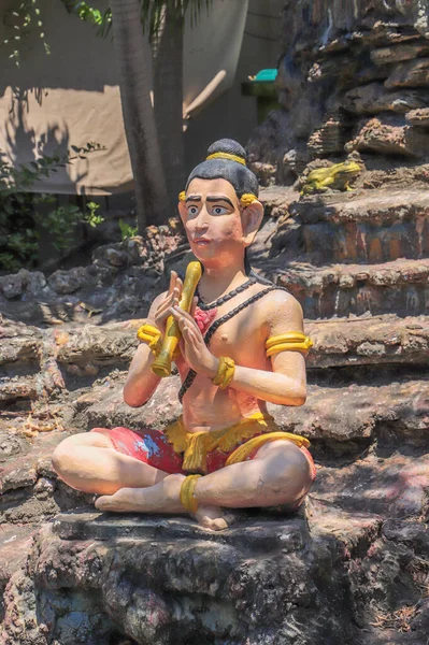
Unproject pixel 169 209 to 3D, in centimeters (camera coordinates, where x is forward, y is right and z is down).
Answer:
(1648, -39, -98)

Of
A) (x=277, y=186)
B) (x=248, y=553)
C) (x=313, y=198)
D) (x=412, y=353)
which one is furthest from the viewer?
(x=277, y=186)

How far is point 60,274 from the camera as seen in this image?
14570 mm

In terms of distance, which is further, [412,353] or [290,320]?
[412,353]

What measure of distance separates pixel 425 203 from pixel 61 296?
3.40 metres

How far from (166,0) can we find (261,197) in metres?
1.90

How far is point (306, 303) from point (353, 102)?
4.04m

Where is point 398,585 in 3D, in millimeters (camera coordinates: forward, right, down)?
(7672, 739, 1057)

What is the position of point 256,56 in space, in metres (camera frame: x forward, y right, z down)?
(22.00, 0.48, -3.07)

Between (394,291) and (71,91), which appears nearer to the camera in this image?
(394,291)

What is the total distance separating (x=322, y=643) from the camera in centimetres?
642

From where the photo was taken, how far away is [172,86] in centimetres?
1711

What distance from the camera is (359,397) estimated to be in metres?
10.3

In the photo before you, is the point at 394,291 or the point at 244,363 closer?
the point at 244,363

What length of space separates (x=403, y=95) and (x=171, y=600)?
333 inches

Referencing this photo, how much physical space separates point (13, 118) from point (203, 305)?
31.5 ft

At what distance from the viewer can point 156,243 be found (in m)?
15.6

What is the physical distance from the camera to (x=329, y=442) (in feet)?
32.9

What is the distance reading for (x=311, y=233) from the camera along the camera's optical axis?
42.7ft

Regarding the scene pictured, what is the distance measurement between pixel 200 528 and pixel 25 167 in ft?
33.6

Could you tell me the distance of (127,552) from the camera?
276 inches

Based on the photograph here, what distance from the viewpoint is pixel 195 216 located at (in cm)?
792

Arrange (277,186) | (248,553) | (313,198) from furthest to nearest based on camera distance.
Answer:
(277,186), (313,198), (248,553)
